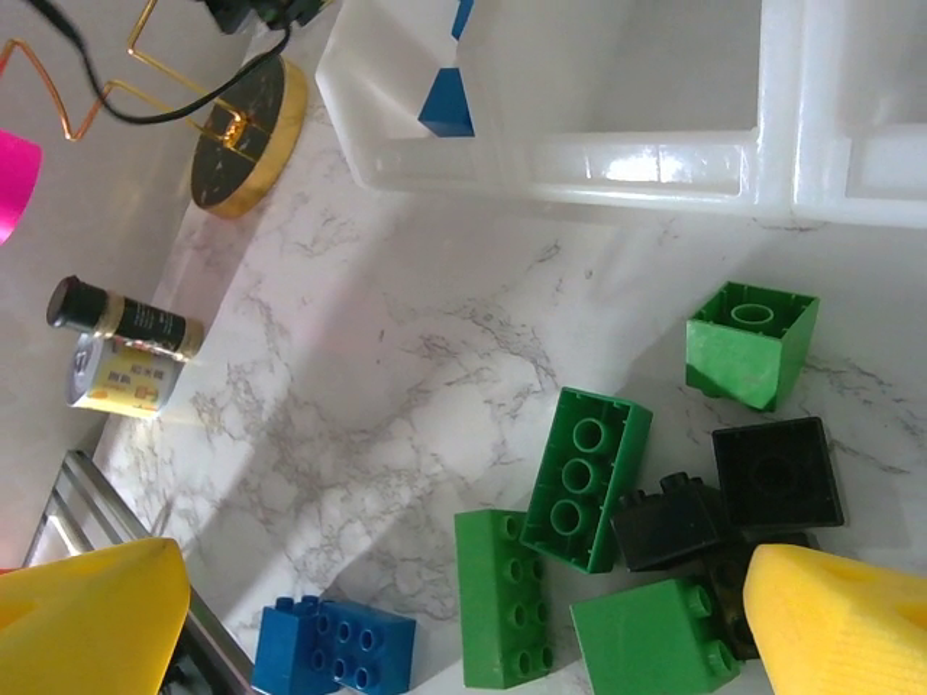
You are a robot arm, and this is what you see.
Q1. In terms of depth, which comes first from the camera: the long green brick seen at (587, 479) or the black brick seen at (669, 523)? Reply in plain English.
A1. Checking the long green brick seen at (587, 479) against the black brick seen at (669, 523), the one with less depth is the black brick.

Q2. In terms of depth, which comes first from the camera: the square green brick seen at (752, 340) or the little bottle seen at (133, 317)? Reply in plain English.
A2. Checking the square green brick seen at (752, 340) against the little bottle seen at (133, 317), the one with less depth is the square green brick.

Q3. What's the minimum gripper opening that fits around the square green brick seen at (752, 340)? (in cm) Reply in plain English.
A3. The width of the square green brick seen at (752, 340) is 4.0 centimetres.

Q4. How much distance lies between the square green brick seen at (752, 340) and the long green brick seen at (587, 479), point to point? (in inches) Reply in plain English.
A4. Going straight from the square green brick seen at (752, 340) to the long green brick seen at (587, 479) covers 3.2 inches.

